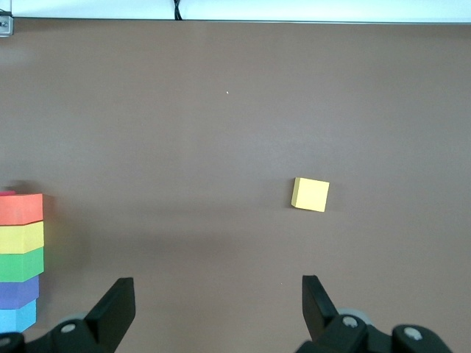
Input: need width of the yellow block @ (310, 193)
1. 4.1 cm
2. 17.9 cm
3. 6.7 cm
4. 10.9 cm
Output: 3
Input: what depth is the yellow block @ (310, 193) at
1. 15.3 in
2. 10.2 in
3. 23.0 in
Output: 3
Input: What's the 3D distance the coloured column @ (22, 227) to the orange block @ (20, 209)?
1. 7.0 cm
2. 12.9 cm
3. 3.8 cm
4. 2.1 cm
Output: 3
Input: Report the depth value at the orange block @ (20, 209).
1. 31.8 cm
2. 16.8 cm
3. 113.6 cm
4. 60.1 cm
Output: 4
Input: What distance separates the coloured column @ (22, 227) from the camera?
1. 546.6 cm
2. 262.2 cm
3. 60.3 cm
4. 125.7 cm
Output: 3
